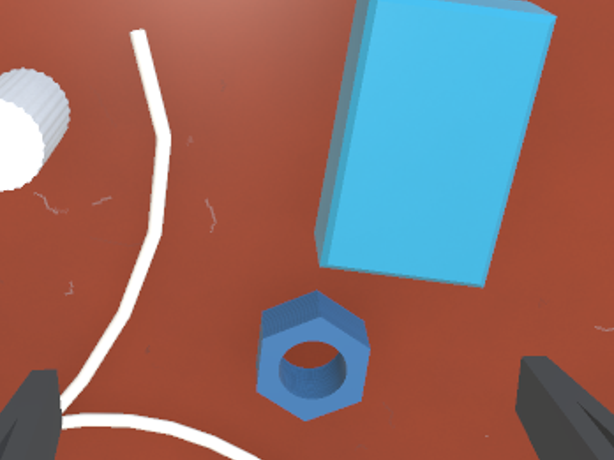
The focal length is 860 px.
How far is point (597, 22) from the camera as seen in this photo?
0.19 metres

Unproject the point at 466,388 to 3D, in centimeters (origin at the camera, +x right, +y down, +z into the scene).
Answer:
(4.1, 4.1, 23.0)

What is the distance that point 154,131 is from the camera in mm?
197

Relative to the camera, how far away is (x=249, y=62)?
7.55 inches

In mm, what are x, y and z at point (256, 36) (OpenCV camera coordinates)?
(-11, -43, 189)

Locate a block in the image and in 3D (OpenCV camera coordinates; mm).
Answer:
(427, 131), at (24, -20, 178)

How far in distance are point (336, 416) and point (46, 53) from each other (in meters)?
0.12

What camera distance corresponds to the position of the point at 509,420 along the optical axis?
234 millimetres

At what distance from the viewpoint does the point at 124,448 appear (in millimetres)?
232

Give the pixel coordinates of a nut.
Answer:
(318, 381)

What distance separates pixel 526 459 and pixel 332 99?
0.11 meters

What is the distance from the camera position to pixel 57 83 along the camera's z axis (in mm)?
190

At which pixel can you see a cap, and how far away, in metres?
(9,129), 0.168 metres

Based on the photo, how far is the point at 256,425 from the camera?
0.759ft

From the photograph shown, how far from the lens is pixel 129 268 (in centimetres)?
21.1
